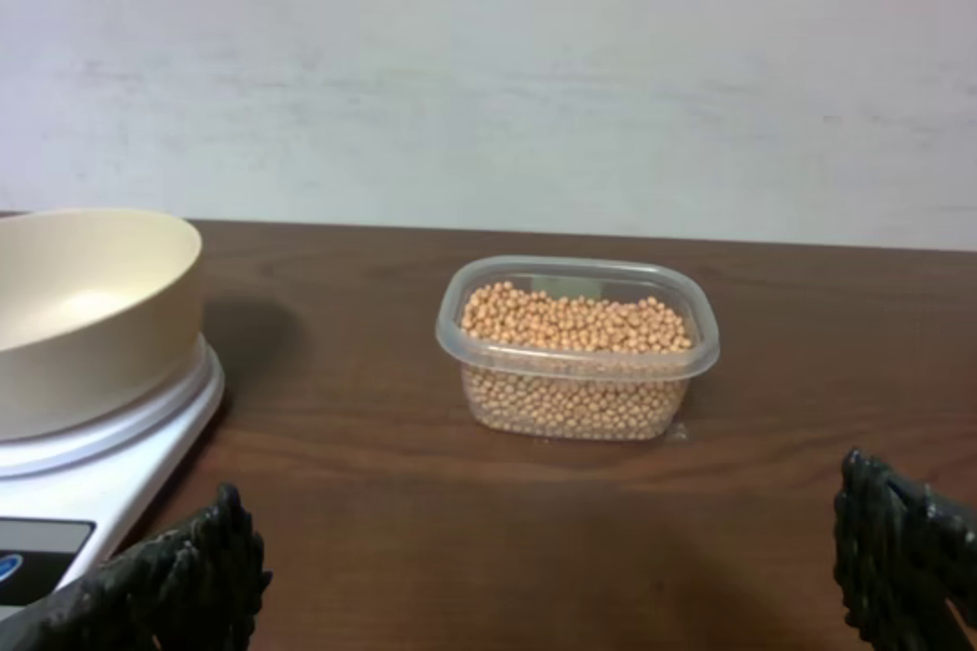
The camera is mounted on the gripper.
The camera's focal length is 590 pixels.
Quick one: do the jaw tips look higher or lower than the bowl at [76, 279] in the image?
In the image, the jaw tips appear lower than the bowl at [76, 279].
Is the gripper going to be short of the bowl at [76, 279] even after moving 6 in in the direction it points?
Yes
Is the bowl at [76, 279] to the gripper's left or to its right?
Left.
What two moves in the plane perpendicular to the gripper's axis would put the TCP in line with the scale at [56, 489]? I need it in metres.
Move the gripper 0.23 m left and 0.12 m down.
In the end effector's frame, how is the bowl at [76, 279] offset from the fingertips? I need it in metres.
The TCP reaches the bowl at [76, 279] after a tool-frame translation of 0.29 m left, 0.06 m down and 0.27 m forward.
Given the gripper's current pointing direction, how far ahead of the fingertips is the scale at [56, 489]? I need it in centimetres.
15 cm or so.
